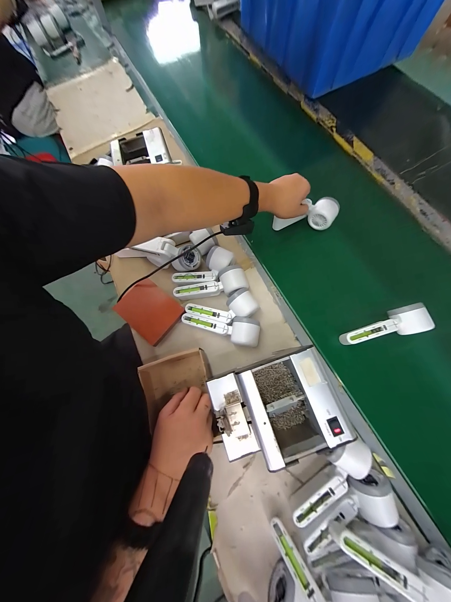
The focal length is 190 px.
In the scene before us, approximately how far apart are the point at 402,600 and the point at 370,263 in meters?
0.670

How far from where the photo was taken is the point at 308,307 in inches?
28.73

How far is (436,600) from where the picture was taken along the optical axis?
23.7 centimetres

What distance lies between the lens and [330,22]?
52.9 centimetres

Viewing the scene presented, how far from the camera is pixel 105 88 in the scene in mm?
762

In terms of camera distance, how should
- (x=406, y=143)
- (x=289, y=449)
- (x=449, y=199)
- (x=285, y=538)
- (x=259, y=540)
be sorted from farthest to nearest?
(x=406, y=143)
(x=449, y=199)
(x=259, y=540)
(x=285, y=538)
(x=289, y=449)

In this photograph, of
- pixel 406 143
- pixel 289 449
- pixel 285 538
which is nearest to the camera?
pixel 289 449

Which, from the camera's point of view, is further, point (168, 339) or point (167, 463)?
point (168, 339)

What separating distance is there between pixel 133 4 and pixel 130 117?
1.022 m

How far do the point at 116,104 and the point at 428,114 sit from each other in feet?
3.547

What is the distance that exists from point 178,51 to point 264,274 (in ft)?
7.510

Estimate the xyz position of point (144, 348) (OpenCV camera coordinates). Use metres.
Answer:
(-0.188, 0.111, 0.441)

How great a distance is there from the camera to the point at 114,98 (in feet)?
2.439

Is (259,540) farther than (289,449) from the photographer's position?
Yes

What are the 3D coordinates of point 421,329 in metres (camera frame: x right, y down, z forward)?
(0.390, 0.056, 0.377)

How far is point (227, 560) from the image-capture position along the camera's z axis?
328 mm

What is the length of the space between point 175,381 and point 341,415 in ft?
0.997

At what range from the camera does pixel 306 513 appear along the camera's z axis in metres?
0.307

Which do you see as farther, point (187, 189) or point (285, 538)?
point (285, 538)

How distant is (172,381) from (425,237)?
2.385 ft

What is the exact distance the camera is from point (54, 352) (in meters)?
0.316

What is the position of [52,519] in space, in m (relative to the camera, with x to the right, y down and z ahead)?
(-0.205, 0.259, 0.224)

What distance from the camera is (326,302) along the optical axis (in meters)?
0.700
